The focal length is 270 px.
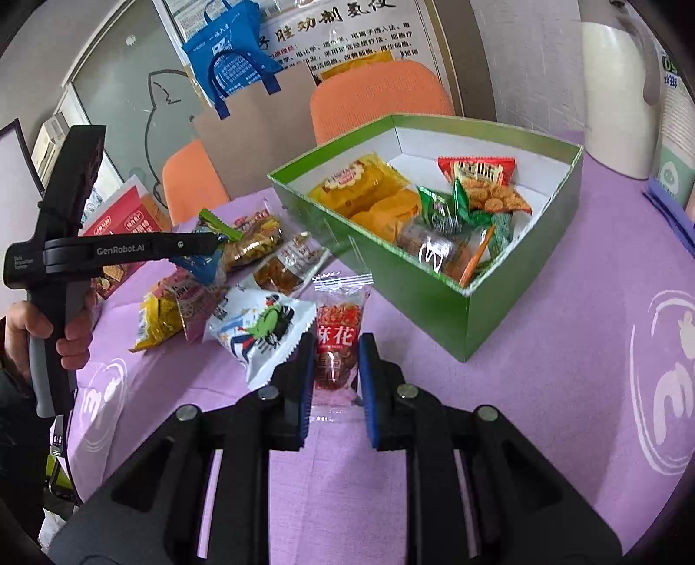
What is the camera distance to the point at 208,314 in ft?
0.814

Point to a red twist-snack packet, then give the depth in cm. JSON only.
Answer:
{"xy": [339, 330], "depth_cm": 12.1}

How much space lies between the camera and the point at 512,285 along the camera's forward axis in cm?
12.8

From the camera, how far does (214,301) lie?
252 mm

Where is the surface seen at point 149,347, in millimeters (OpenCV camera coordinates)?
(-218, 87, 250)

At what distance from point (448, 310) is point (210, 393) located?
19.3 centimetres

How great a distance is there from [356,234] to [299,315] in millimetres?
73

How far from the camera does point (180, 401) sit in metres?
0.193

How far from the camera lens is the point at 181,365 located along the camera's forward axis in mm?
224

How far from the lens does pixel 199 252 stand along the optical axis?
0.198 metres

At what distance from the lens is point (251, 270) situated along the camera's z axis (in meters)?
0.294

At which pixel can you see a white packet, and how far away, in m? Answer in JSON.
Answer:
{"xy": [260, 326], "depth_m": 0.185}

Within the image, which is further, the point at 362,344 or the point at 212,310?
the point at 212,310

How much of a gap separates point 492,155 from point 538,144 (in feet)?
0.211

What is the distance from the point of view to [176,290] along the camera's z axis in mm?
237

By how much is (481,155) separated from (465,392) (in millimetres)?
258

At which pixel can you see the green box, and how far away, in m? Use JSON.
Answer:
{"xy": [434, 299], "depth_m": 0.126}

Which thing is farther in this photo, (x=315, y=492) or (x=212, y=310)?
(x=212, y=310)

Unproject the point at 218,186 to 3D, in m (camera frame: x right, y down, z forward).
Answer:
(-0.415, -0.308, 0.847)

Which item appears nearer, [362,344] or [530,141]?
[362,344]
